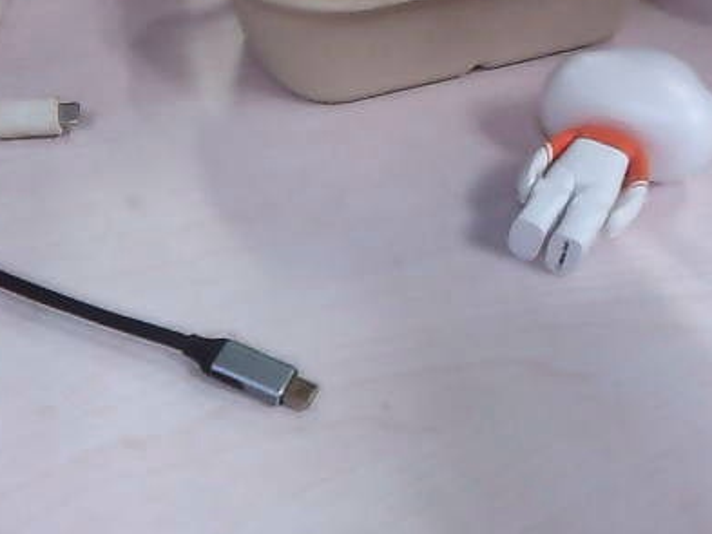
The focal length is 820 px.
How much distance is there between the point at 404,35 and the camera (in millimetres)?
283

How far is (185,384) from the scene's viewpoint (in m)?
0.216

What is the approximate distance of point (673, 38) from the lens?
0.347m

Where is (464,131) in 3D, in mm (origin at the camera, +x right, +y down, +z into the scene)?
(39, -49, 298)

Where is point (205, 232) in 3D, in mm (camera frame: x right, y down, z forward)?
(-47, -11, 257)

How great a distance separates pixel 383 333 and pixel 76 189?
11.6cm

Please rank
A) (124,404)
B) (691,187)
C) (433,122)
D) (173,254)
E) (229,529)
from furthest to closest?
(433,122), (691,187), (173,254), (124,404), (229,529)

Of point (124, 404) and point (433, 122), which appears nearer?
point (124, 404)

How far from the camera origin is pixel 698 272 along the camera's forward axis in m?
0.251

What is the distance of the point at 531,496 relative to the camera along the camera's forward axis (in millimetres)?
196

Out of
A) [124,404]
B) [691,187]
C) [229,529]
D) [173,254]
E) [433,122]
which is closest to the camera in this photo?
[229,529]

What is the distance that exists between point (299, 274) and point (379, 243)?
0.028m

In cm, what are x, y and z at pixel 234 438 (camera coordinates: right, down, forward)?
(-3.1, 4.3, 20.5)

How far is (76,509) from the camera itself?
0.190 meters

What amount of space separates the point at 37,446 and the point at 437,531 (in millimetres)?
100

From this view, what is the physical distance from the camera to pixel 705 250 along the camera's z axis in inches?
10.14

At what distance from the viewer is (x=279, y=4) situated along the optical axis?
26.4cm

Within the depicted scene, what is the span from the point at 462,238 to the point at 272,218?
0.061m

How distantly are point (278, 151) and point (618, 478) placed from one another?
15.6 centimetres

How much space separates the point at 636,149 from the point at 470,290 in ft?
0.227

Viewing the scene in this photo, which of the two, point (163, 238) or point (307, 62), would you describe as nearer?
point (163, 238)

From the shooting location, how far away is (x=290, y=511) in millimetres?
192
